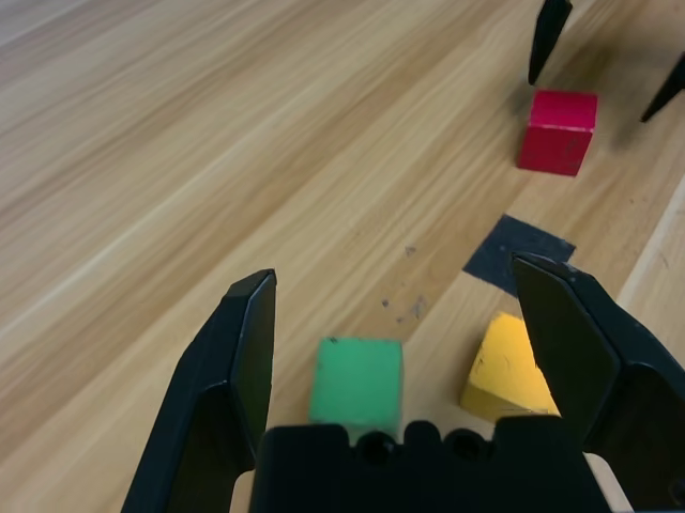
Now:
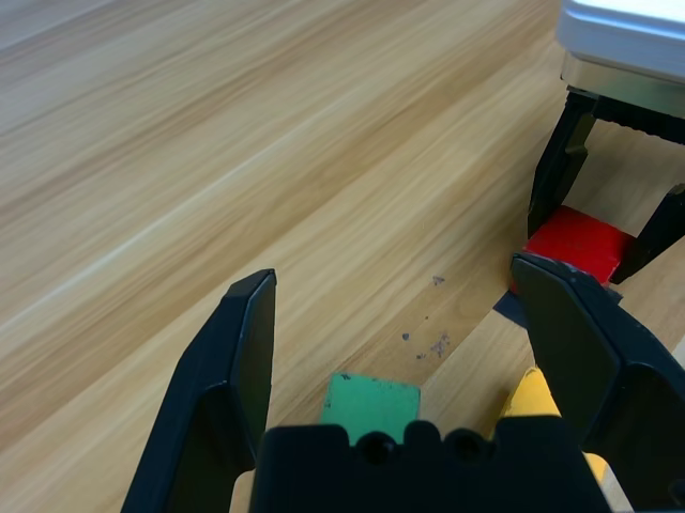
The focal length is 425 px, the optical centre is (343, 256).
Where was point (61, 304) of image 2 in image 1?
[51, 311]
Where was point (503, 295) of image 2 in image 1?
[471, 257]
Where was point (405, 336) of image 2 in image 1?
[384, 303]
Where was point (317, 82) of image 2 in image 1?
[279, 78]
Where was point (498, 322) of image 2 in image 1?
[468, 281]
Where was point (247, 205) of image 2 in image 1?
[223, 200]
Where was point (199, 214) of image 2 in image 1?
[177, 213]
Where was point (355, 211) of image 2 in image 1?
[327, 195]
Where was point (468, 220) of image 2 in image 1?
[433, 193]
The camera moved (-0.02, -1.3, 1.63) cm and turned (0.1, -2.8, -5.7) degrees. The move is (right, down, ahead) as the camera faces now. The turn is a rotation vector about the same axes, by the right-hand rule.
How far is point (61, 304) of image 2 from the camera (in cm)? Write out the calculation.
In image 1: (51, 311)
Lens distortion: small
Corrected for the turn = (51, 311) rotated by (-0.1, 2.8, 5.7) degrees = (77, 283)
Disparity in y = 283 - 304 = -21 px
Pixels from centre = 283 - 256 = 27 px
Depth = (focal length * move down - pixels from centre * move ahead) / disparity = (425 * (-1.3) - 27 * 1.63) / (-21) = (-552.5 - 44.01) / (-21) = -596.51 / (-21) = 28.4 cm
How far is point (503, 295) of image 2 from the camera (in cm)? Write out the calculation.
In image 1: (471, 257)
Lens distortion: small
Corrected for the turn = (471, 257) rotated by (-0.1, 2.8, 5.7) degrees = (493, 272)
Disparity in y = 272 - 295 = -23 px
Pixels from centre = 272 - 256 = 16 px
Depth = (focal length * move down - pixels from centre * move ahead) / disparity = (425 * (-1.3) - 16 * 1.63) / (-23) = (-552.5 - 26.08) / (-23) = -578.58 / (-23) = 25.2 cm
